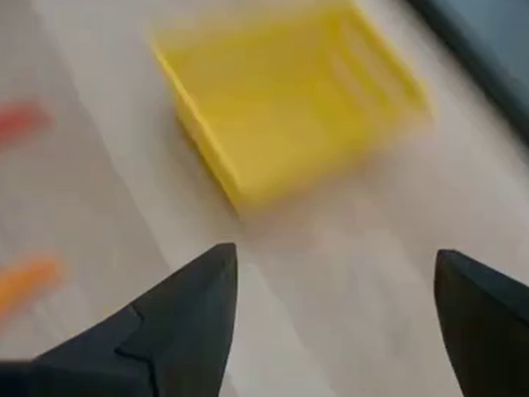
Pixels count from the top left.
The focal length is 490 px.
Prompt: The yellow tray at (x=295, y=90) - right of the hand or not?
Response: no

Prompt: What is the depth gap between the gripper fingertips and the yellow tray, along the approach direction only? Tell me briefly.
Response: Estimated 27.3 centimetres.

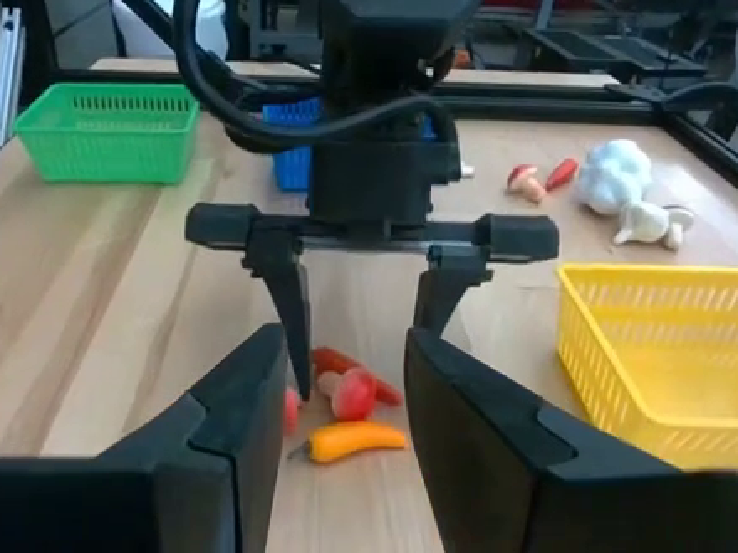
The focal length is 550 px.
Prompt: The yellow tray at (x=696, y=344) - right of the hand or not?
Response: yes

Prompt: What is the depth gap between the gripper fingertips and the yellow tray, along the approach direction only? Tell me briefly.
Response: Estimated 19.4 centimetres.

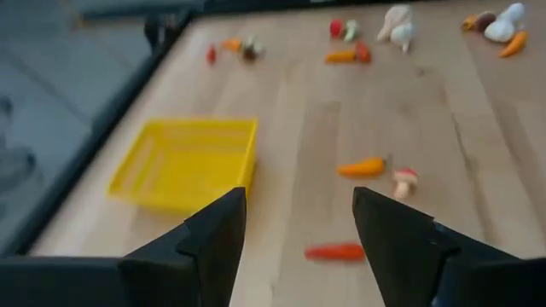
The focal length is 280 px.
Prompt: The mushroom at (x=404, y=175) - right of the hand or not?
Response: yes

Prompt: What is the depth gap between the gripper fingertips and the mushroom at (x=404, y=175), along the approach direction only? Tell me briefly.
Response: Estimated 16.4 centimetres.

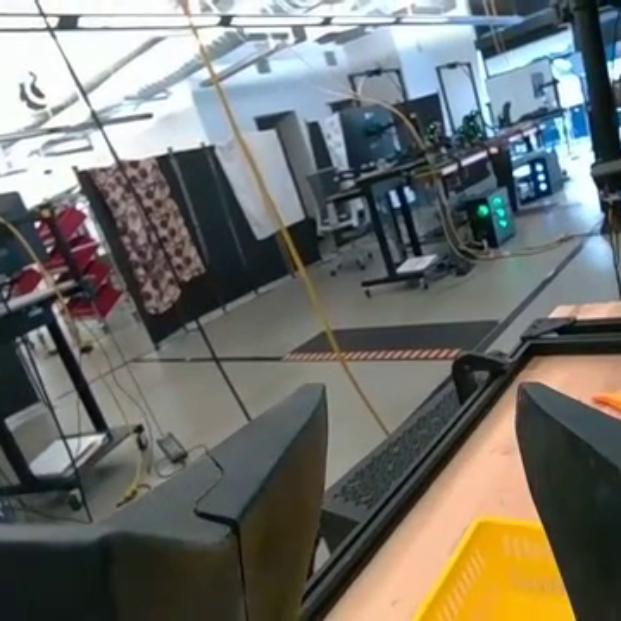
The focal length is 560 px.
Prompt: The yellow tray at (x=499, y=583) - right of the hand or not?
Response: yes

Prompt: What is the depth gap between the gripper fingertips and the yellow tray, along the approach direction only? Tell me briefly.
Response: Estimated 19.6 centimetres.

